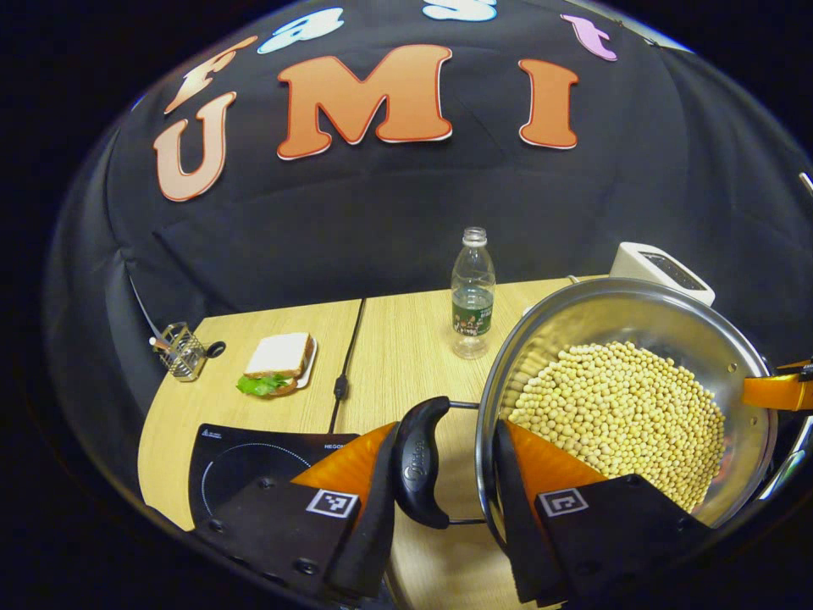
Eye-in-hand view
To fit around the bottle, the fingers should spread 2 in.
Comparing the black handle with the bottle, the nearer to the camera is the black handle.
